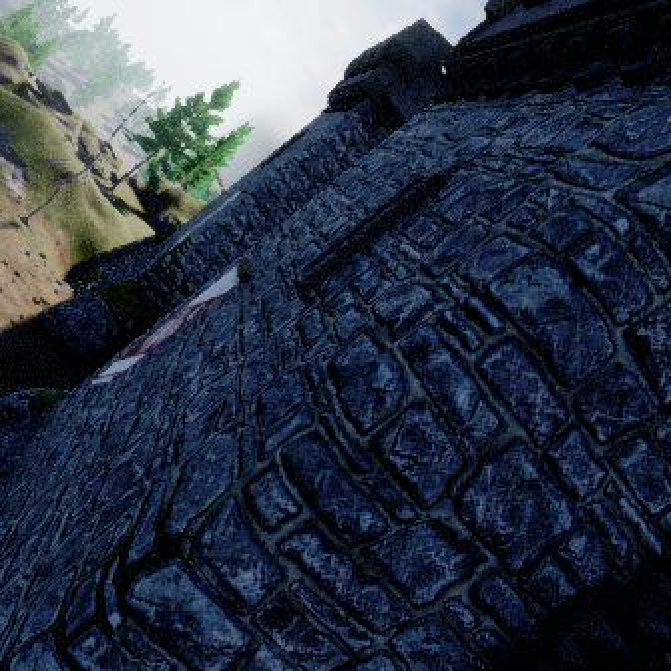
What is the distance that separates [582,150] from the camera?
19.4ft

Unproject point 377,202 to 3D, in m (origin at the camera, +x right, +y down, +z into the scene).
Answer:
(0.66, -2.05, 9.61)

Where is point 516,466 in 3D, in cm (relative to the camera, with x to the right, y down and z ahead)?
(148, 105, 511)

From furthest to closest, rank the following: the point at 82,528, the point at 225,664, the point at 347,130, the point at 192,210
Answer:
the point at 192,210 → the point at 347,130 → the point at 82,528 → the point at 225,664

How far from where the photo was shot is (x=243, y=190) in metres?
25.2

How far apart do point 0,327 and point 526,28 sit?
17376 millimetres

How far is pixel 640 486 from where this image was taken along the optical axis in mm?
5354

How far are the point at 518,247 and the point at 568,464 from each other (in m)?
1.83

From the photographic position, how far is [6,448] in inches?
487

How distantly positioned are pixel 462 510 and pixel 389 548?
67 cm

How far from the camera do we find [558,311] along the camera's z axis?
474cm

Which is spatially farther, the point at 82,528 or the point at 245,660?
the point at 82,528

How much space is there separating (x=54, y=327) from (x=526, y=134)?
19738 mm

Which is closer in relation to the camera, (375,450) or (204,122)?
(375,450)

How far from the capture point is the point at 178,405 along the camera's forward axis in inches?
318

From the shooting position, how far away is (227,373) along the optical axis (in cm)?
775

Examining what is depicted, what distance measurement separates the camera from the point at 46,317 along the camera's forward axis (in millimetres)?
23081

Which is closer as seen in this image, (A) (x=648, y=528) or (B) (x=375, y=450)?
(B) (x=375, y=450)

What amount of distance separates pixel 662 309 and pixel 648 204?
2.73 ft

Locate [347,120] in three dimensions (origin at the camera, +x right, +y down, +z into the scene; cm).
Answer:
(49, -795, 2323)

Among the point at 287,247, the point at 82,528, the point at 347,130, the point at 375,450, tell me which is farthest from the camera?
the point at 347,130

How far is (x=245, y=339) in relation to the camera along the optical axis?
8.40m

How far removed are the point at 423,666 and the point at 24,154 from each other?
3316 cm
